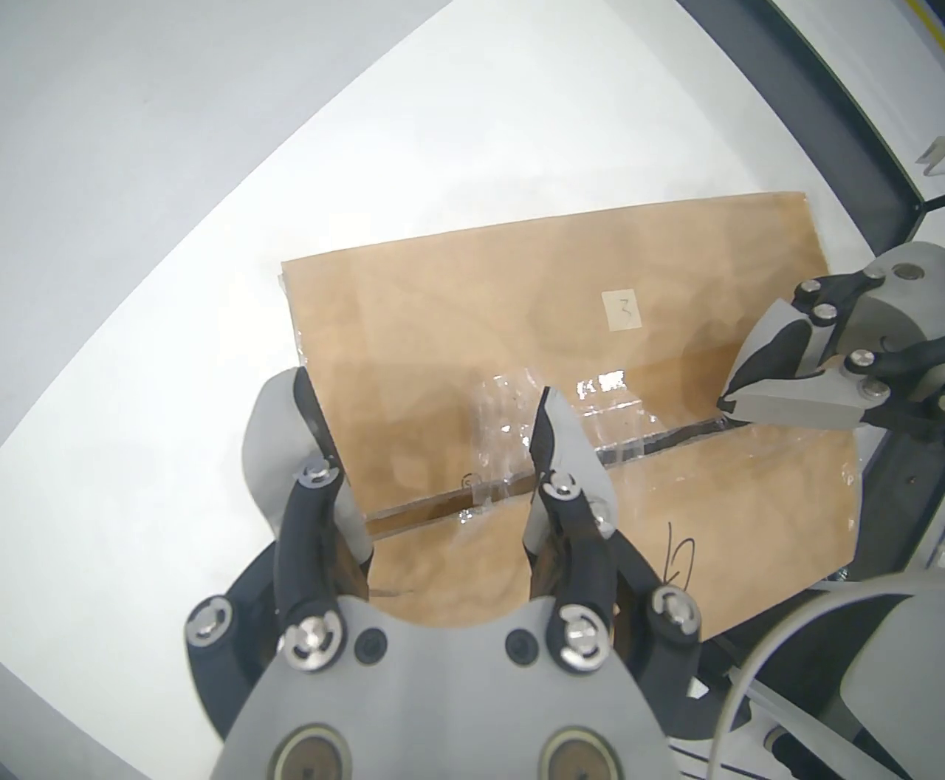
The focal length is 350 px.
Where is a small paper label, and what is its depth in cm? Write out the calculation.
Location: (622, 307)
Opposite edges: (617, 290), (626, 328)
Size in pixels = sqrt((626 - 617)^2 + (328 - 290)^2) = 39 px
Actual size: about 2.0 cm
Depth = focal length * actual size / size in pixels = 350 * 2.0 / 39 = 17.9 cm
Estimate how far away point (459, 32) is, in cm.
33.1
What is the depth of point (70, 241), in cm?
83.2
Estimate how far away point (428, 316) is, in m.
0.158
